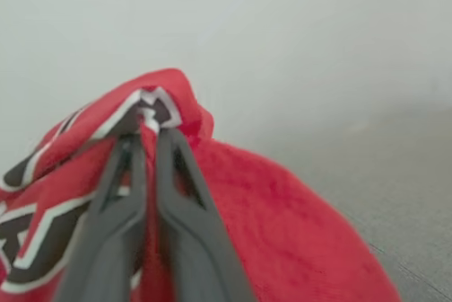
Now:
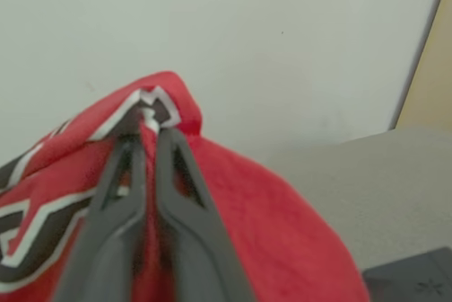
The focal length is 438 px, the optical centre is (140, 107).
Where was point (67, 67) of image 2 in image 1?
[163, 22]
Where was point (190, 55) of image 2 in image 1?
[290, 3]
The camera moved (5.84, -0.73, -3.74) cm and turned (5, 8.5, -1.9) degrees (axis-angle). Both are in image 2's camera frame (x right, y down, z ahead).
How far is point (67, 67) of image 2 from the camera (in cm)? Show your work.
Same point in image 1: (163, 22)
Lens distortion: small
Without the rotation = (163, 22) rotated by (-5, -8.5, 1.9) degrees = (100, 61)
Shift in x = 100 − 67 = 33 px
Pixels from centre = 100 − 140 = -40 px
Depth = (focal length × move right − pixels from centre × move ahead) / shift = (438 × 5.84 − (-40) × (-3.74)) / 33 = (2557.92 − 149.6) / 33 = 2408.32 / 33 = 73.0 cm
